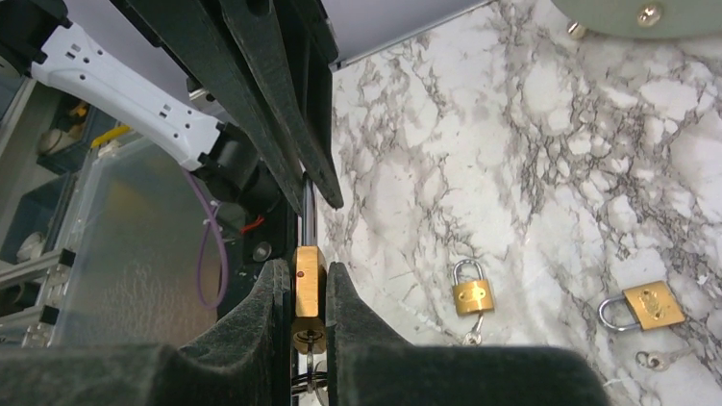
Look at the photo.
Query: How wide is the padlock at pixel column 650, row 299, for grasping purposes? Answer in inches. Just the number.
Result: 1.4
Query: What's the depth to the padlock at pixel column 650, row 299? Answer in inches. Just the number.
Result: 13.9
